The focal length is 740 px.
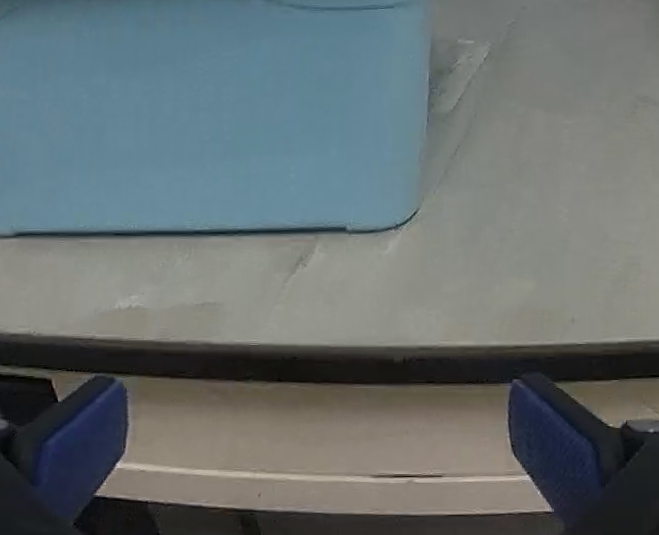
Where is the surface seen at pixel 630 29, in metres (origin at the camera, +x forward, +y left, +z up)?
(0.622, -0.279, 0.216)

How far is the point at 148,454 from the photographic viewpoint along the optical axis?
37.3cm

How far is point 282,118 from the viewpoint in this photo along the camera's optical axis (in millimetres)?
330

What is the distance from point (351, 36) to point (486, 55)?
1.038ft

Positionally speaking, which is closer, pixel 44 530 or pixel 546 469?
pixel 44 530

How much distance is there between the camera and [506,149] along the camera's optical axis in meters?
0.45

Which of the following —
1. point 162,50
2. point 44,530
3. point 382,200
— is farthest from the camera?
point 382,200

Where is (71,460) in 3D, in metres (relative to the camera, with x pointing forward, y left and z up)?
(0.104, 0.038, -0.029)

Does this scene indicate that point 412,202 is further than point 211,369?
Yes

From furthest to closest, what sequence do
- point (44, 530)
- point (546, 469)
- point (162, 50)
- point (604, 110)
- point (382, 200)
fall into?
point (604, 110) → point (382, 200) → point (162, 50) → point (546, 469) → point (44, 530)

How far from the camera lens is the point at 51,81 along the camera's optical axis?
32.7 cm

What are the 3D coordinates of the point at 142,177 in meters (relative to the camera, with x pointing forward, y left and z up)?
(0.359, 0.093, 0.044)

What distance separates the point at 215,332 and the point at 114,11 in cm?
14.9

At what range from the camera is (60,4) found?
298 mm

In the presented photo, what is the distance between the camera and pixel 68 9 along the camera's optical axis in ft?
0.98

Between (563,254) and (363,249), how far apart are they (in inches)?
3.93

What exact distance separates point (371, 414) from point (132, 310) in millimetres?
123

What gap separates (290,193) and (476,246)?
0.10 meters

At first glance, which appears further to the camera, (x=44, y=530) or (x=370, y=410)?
(x=370, y=410)

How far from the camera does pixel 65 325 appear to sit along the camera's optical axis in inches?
13.43

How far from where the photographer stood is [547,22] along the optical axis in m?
0.65

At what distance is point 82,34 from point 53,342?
0.14 metres

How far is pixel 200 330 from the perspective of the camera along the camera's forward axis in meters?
0.33
